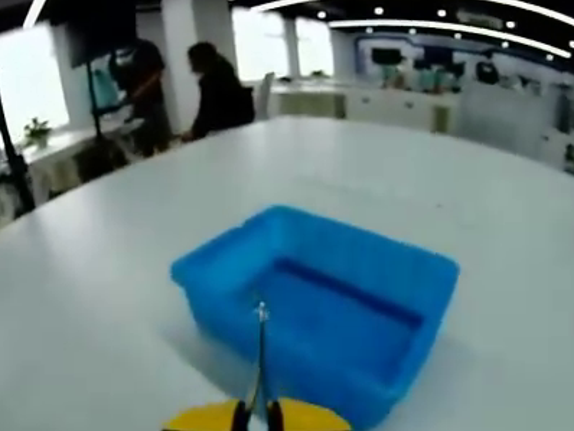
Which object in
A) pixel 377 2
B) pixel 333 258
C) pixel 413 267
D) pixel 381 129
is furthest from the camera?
pixel 377 2

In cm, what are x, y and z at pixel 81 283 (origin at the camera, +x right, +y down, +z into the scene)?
(-22.0, 6.8, 26.9)

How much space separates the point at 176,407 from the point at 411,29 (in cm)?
593.1

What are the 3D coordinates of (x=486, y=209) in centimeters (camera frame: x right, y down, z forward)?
(29.4, -1.7, 38.1)

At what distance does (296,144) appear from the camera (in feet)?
2.307

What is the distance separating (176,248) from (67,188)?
274.3cm

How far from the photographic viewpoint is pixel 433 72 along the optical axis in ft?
13.627

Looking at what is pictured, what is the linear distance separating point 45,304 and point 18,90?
395.3 centimetres

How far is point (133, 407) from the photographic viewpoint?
0.489ft

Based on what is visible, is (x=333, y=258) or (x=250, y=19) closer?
(x=333, y=258)

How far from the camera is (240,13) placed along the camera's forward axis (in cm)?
406.8

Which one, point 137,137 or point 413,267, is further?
point 137,137

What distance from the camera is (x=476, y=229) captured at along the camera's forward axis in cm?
33.0

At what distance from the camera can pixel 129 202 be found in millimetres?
463

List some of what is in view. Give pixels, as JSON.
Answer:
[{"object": "tweezers", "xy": [261, 366]}]

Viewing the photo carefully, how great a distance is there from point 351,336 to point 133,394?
15.7cm

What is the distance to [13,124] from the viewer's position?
2.423 metres

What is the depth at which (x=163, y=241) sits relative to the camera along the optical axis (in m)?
0.339
